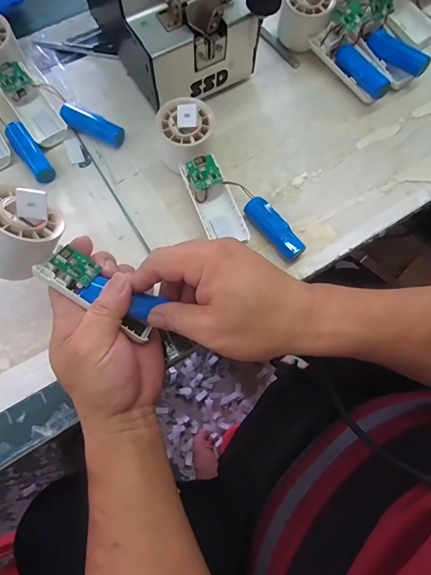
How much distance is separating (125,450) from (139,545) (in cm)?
6.3

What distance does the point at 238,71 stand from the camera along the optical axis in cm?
42.1

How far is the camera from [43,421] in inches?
12.61

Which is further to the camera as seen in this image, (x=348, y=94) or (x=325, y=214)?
(x=348, y=94)

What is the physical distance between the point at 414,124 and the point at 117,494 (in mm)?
474

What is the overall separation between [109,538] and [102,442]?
0.209 feet

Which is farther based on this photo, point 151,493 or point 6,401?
point 6,401

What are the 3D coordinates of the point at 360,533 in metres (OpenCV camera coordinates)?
(0.100, 0.170, 0.250)

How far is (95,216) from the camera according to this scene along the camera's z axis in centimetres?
38.1

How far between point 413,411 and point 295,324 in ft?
0.545

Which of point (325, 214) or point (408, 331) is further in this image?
point (325, 214)

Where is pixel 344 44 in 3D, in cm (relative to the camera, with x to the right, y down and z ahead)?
(14.7, -27.7, 42.5)

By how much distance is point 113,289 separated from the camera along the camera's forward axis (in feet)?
0.900

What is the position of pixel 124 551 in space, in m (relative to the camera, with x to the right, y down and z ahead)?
(-0.063, 0.183, 0.248)

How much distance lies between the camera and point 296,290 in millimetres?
250

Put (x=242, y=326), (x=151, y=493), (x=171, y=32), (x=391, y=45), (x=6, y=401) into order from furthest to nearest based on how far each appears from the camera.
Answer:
(x=391, y=45) > (x=171, y=32) > (x=6, y=401) > (x=151, y=493) > (x=242, y=326)

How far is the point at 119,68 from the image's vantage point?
441 mm

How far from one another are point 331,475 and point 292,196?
0.876ft

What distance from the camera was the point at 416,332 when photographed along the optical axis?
25.0cm

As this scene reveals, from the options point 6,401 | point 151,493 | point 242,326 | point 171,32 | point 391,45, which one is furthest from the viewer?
point 391,45

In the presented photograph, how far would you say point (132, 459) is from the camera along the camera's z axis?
27.0 cm

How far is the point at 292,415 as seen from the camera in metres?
0.393

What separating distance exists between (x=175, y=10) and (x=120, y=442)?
15.22 inches
